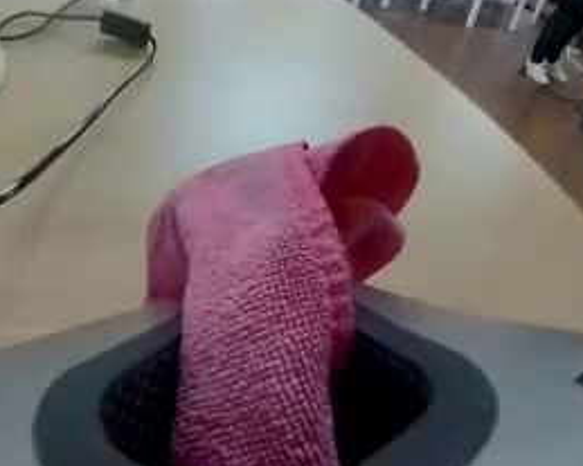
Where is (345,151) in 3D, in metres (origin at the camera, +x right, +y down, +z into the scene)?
(0.018, -0.025, 0.106)

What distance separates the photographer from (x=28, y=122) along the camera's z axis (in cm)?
20.5

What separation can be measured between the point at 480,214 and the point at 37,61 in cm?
41.6

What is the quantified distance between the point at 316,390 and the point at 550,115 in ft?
9.404

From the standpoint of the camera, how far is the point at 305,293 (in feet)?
0.281

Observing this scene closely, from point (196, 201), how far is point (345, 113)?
21.4 cm

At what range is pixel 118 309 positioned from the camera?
157 mm

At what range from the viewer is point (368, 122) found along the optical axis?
279mm

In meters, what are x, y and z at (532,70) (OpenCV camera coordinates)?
(2.109, -1.202, 2.380)

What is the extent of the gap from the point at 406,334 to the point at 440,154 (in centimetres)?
23.0

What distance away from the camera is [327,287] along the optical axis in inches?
3.44

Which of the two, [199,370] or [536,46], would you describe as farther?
[536,46]

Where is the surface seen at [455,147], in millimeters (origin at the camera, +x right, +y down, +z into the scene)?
(145, -67, 280)

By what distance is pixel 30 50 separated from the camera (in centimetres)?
25.7

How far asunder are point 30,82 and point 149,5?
0.743 ft

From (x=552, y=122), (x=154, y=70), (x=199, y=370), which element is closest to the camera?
(x=199, y=370)

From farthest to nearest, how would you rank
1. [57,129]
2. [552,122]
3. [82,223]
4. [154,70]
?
[552,122], [154,70], [57,129], [82,223]

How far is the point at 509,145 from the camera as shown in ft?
0.976

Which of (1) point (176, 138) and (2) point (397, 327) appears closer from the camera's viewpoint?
(2) point (397, 327)

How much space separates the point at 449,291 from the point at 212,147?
0.581ft

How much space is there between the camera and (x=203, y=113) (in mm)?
249

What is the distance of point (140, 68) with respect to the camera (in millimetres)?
263

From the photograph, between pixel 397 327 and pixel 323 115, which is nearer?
pixel 397 327
